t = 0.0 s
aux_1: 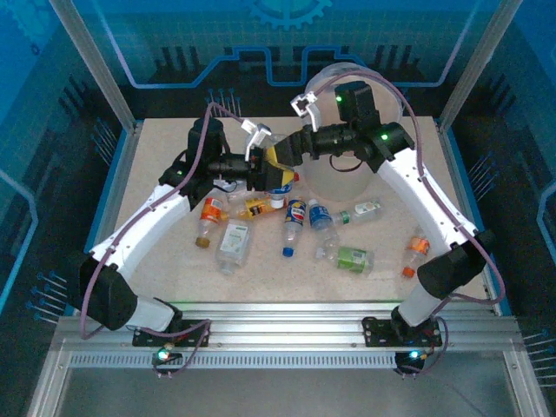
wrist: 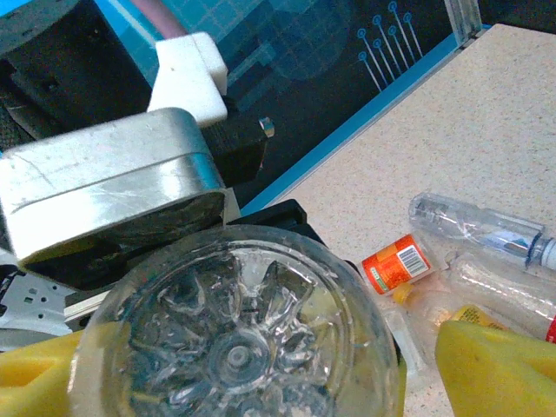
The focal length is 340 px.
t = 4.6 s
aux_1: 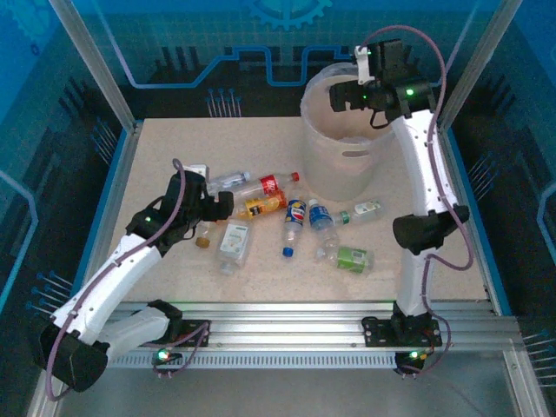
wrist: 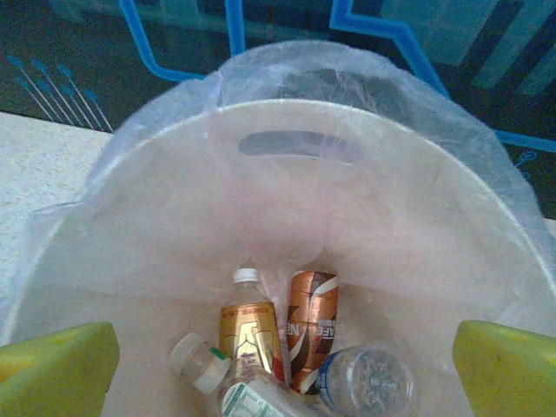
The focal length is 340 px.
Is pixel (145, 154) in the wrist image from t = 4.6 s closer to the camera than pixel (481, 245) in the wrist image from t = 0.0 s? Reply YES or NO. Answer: YES
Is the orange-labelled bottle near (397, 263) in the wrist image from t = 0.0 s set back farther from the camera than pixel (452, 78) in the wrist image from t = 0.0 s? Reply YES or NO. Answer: NO
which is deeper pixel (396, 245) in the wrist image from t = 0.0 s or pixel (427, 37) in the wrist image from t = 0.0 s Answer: Pixel (427, 37) in the wrist image from t = 0.0 s
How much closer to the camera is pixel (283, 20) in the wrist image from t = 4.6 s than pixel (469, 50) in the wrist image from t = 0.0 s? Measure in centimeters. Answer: 31.9 cm
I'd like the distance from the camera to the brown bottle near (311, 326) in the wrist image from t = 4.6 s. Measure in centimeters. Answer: 38.5 cm
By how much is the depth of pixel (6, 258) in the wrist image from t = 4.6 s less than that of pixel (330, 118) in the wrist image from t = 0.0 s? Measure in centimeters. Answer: 27.6 cm
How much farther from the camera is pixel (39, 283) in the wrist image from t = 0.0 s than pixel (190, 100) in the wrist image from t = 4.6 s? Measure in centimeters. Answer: 20.0 cm
